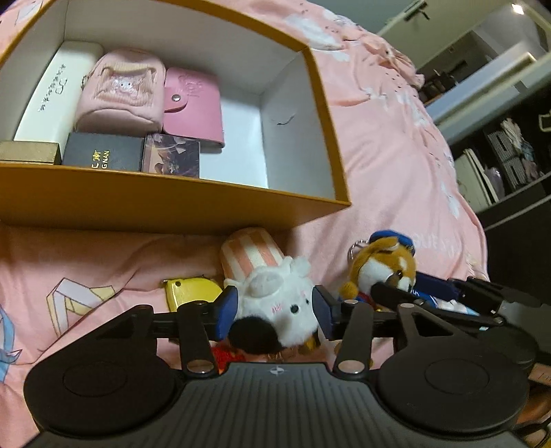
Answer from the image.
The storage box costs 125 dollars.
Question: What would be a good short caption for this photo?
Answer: Open box and small items on pink cloth

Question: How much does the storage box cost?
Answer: The storage box costs 125 dollars.

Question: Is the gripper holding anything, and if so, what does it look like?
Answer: A yellow-brown item with dark blue parts

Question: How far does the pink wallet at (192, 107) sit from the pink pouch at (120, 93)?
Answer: 8.5 cm

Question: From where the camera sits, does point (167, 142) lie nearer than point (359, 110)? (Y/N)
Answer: Y

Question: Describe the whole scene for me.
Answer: An open box holding small items, including pink ones and dark ones, sits on a pink patterned cloth. Below it is a jumble of objects, including a white plush-like item, something yellow and a striped item. Black gripper parts and a camera-like device are also in view.

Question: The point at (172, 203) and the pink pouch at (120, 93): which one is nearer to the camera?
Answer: The point at (172, 203)

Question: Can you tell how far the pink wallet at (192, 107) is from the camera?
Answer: 24.6 cm

